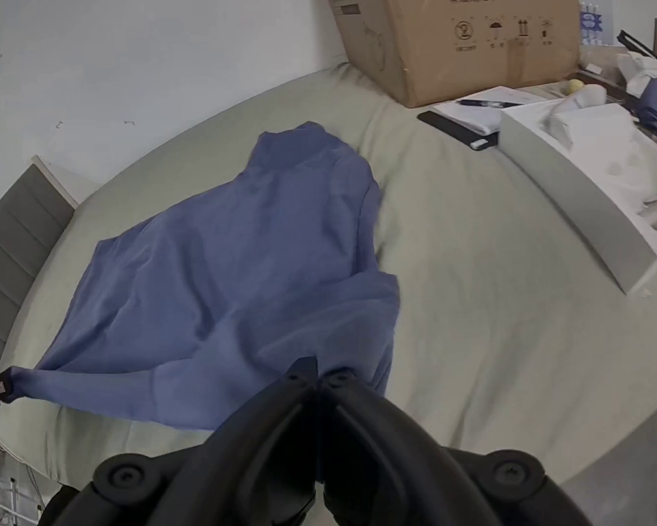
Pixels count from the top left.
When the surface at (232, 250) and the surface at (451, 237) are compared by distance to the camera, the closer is the surface at (451, 237).
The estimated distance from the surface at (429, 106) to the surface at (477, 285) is 16.4 inches.
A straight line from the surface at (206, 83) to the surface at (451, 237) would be 41.6 inches long.
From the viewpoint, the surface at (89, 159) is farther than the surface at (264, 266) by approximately 24.1 inches.
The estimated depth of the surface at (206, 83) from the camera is 33.3 inches.
